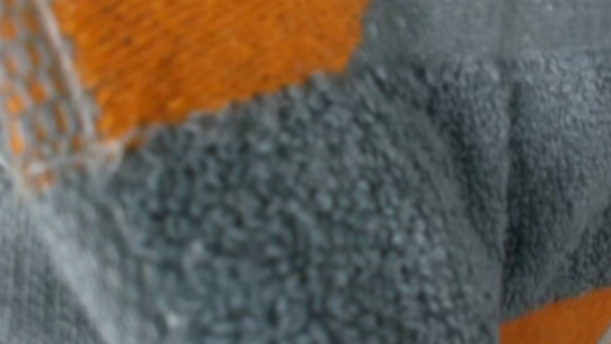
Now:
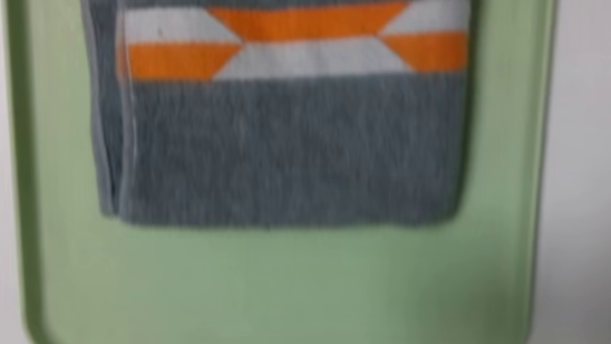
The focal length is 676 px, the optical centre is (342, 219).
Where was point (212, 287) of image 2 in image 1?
out of view
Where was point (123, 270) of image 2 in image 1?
out of view
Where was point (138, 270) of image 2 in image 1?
out of view
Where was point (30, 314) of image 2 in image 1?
out of view
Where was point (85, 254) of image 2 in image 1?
out of view
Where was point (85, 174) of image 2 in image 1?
out of view
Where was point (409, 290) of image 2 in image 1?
out of view
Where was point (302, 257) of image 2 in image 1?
out of view
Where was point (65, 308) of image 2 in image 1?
out of view
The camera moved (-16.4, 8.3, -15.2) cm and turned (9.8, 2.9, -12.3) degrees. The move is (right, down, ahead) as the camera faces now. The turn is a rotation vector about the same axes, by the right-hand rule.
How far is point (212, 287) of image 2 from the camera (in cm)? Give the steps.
Same point in image 1: out of view, so can't triangulate
Depth ≈ 36.8 cm
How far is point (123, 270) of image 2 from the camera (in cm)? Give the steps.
Same point in image 1: out of view, so can't triangulate
Depth ≈ 36.9 cm
